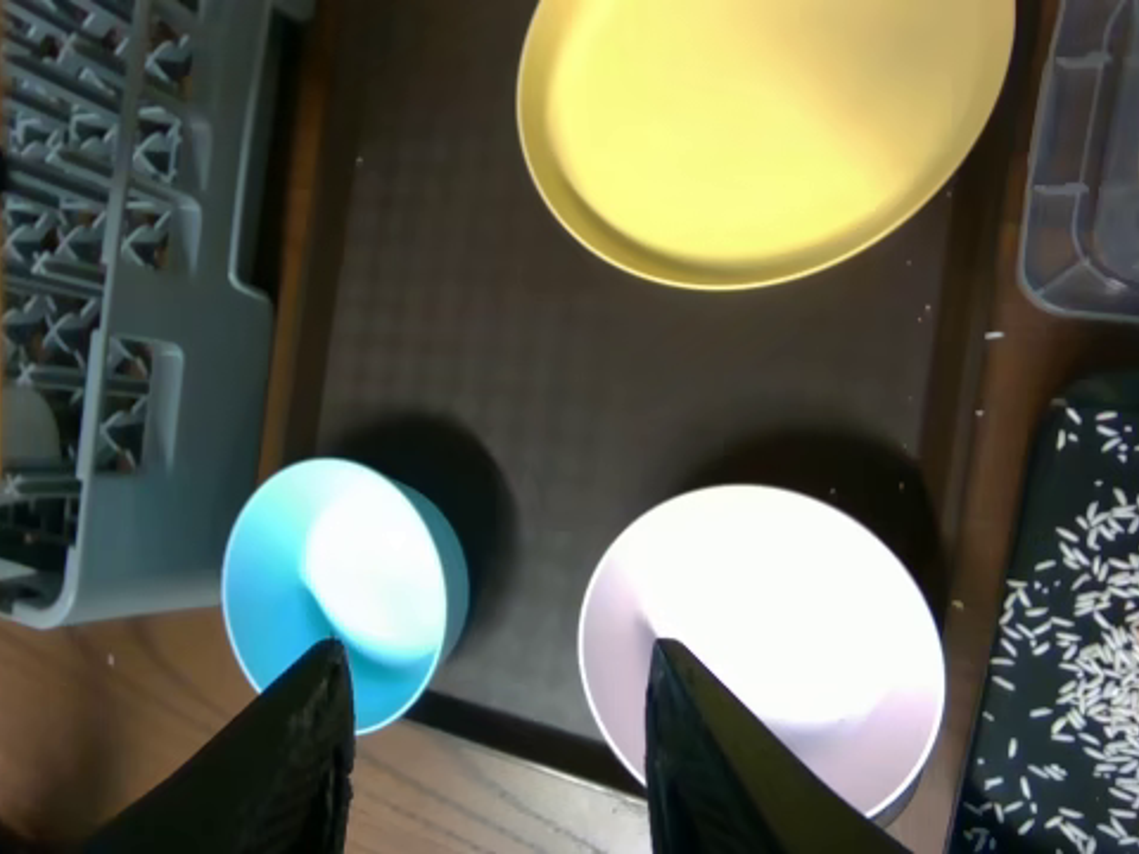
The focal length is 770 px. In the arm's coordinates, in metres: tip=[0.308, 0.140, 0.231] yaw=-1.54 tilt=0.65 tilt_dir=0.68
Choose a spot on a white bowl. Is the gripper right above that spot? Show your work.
White bowl: at (746, 572)
Spot straight below the gripper: (731, 556)
Gap right in the image ~ 0.005 m
Gap up in the image ~ -0.006 m
Image right, in the arm's axes = (cos(yaw), sin(yaw)) = (cos(-1.54), sin(-1.54)) = (0.031, -1.000)
Image up, in the arm's axes = (-sin(yaw), cos(yaw)) = (1.000, 0.031)
Move = gap right * image right + gap up * image up = 0.005 * (0.031, -1.000) + (-0.006) * (1.000, 0.031) = (-0.006, -0.005) m
New position = tip + move = (0.308, 0.140) + (-0.006, -0.005) = (0.302, 0.135) m
Distance to move = sqrt((-0.006)**2 + (-0.005)**2) = 0.008 m
Lined up (within 0.02 m)? 0.008 < 0.02, so yes
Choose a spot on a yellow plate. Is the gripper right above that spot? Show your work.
Yellow plate: at (746, 129)
Spot straight below the gripper: (731, 556)
Gap right in the image ~ 0.008 m
Gap up in the image ~ 0.173 m
Image right, in the arm's axes = (cos(yaw), sin(yaw)) = (cos(-1.54), sin(-1.54)) = (0.031, -1.000)
Image up, in the arm's axes = (-sin(yaw), cos(yaw)) = (1.000, 0.031)
Move = gap right * image right + gap up * image up = 0.008 * (0.031, -1.000) + 0.173 * (1.000, 0.031) = (0.173, -0.003) m
New position = tip + move = (0.308, 0.140) + (0.173, -0.003) = (0.481, 0.137) m
Distance to move = sqrt(0.173**2 + (-0.003)**2) = 0.173 m
Lined up (within 0.02 m)? 0.173 >= 0.02, so no
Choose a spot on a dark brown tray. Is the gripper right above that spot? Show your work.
Dark brown tray: at (556, 390)
Spot straight below the gripper: (731, 556)
Gap right in the image ~ -0.076 m
Gap up in the image ~ 0.069 m
Image right, in the arm's axes = (cos(yaw), sin(yaw)) = (cos(-1.54), sin(-1.54)) = (0.031, -1.000)
Image up, in the arm's axes = (-sin(yaw), cos(yaw)) = (1.000, 0.031)
Move = gap right * image right + gap up * image up = -0.076 * (0.031, -1.000) + 0.069 * (1.000, 0.031) = (0.067, 0.078) m
New position = tip + move = (0.308, 0.140) + (0.067, 0.078) = (0.375, 0.218) m
Distance to move = sqrt(0.067**2 + 0.078**2) = 0.103 m
Lined up (within 0.02 m)? 0.103 >= 0.02, so no
